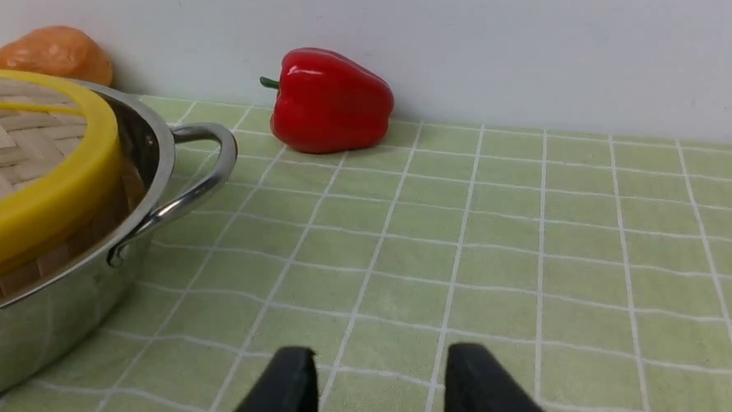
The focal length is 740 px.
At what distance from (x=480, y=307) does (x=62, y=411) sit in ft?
0.710

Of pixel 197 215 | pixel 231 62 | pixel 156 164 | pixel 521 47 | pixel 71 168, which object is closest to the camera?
pixel 71 168

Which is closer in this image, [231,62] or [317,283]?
[317,283]

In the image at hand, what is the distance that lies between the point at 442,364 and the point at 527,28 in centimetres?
29.1

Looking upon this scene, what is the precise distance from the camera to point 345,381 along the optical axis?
0.361m

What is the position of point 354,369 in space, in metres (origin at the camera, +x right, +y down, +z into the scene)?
(-0.005, 0.081, 0.368)

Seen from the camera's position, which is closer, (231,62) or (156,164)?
(156,164)

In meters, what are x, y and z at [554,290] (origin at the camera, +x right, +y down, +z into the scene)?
(0.106, 0.048, 0.421)

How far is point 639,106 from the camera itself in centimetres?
57.2

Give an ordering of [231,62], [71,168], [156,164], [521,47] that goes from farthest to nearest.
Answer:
[231,62] → [521,47] → [156,164] → [71,168]

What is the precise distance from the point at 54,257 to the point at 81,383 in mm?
66

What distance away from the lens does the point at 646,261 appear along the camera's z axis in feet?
1.458

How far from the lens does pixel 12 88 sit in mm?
417

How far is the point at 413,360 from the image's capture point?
0.373 metres

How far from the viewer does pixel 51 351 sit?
0.354 m

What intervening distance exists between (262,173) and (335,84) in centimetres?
8.2

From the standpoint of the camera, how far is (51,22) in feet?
2.071

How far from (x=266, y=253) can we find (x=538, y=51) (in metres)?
0.264

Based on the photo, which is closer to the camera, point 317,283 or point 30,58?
point 317,283

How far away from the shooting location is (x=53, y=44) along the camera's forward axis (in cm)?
57.1

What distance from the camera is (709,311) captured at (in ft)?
1.330

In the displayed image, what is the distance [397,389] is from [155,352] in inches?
4.90

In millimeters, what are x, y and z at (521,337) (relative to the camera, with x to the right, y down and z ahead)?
(81, 68, 387)
